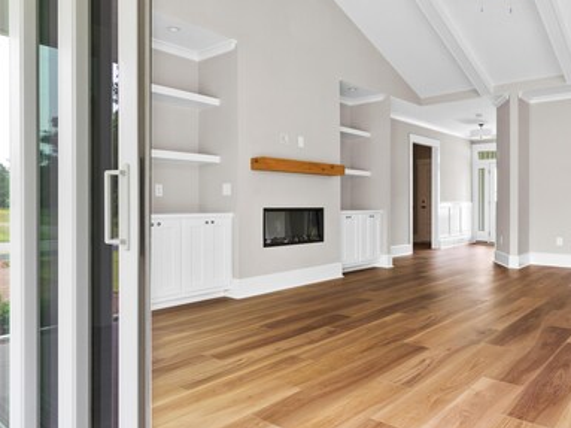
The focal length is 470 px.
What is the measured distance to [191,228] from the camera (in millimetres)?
4203

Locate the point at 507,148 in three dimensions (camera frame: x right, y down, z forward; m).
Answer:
(3.26, -0.96, 6.74)

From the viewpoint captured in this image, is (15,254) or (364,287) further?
(364,287)

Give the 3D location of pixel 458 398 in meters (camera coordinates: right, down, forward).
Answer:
(0.81, 0.86, 2.16)

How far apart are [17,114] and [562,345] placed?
3246mm

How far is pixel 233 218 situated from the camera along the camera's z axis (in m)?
4.53

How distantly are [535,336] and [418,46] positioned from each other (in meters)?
4.43

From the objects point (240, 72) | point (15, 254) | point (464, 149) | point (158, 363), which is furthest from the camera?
point (464, 149)

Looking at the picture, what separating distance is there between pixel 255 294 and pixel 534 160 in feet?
16.4

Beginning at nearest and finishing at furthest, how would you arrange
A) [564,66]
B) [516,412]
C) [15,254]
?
[15,254] → [516,412] → [564,66]

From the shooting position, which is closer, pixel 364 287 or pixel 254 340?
pixel 254 340

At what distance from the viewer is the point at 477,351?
9.38 feet

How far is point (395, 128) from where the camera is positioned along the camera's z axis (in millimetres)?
8163

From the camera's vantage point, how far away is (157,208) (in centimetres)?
458

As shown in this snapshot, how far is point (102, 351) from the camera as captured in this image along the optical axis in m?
1.26

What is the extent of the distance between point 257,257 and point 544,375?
2.82m

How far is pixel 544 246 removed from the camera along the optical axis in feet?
22.8

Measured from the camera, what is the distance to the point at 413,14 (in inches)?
226

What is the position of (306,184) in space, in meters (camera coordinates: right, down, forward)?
(0.24, -0.34, 5.26)

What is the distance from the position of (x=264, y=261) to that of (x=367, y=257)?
2158 millimetres

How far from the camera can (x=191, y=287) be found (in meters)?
4.22

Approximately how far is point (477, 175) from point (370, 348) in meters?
8.81

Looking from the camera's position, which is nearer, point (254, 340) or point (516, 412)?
point (516, 412)
